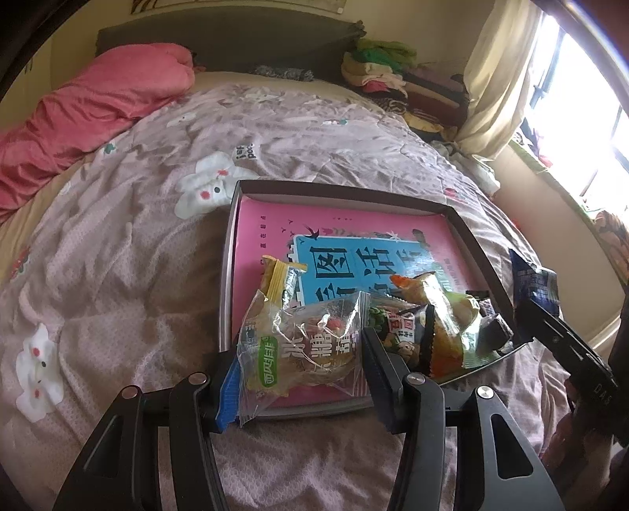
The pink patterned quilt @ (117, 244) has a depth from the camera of 18.0 cm.
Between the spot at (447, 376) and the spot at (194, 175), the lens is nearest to the spot at (447, 376).
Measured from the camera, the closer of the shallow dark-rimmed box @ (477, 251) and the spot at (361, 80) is the shallow dark-rimmed box @ (477, 251).
